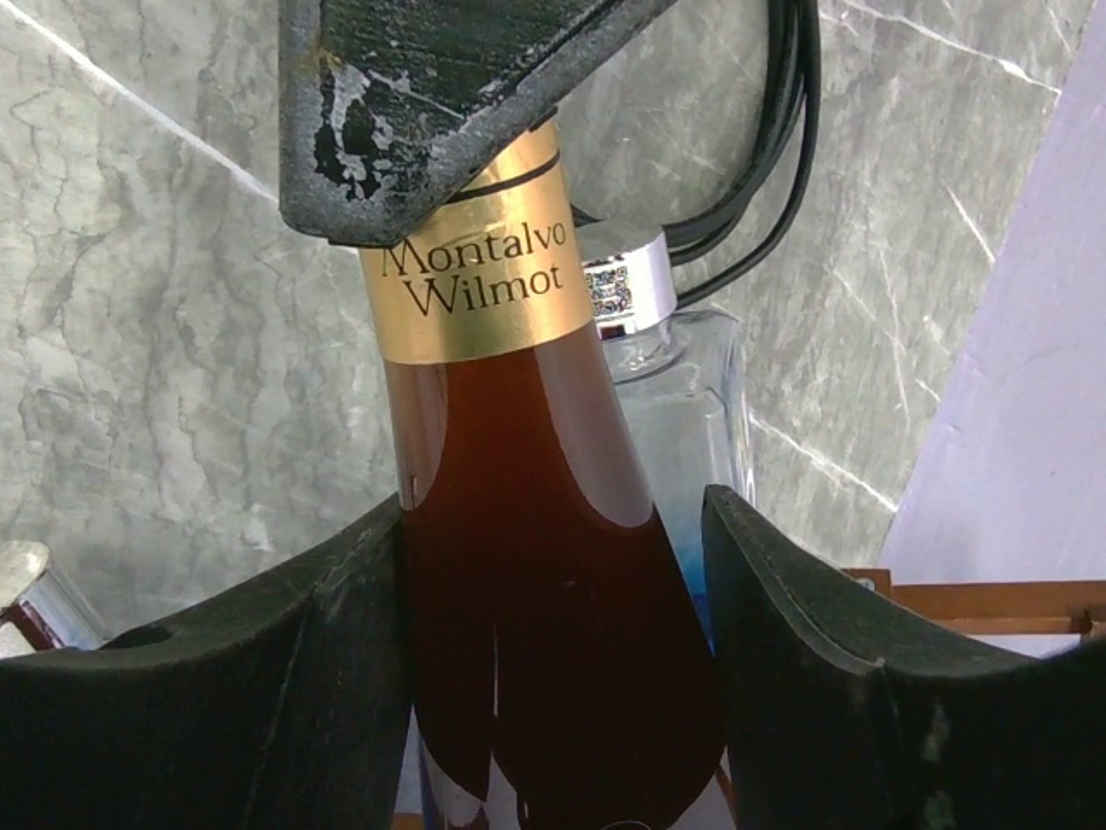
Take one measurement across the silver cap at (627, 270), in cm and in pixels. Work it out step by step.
Real size ≈ 3.0 cm
Edges: (616, 219), (641, 329)
Size in the image = √((641 - 616)² + (329 - 219)²) = 113 px
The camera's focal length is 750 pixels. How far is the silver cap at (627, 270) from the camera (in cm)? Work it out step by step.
Depth = focal length × real size / size in the image = 750 × 3.0 / 113 = 19.9 cm
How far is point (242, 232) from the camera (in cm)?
21.2
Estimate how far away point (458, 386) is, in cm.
9.6
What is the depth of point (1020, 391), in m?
0.40
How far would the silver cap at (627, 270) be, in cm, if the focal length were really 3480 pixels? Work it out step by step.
Depth = focal length × real size / size in the image = 3480 × 3.0 / 113 = 92.4 cm
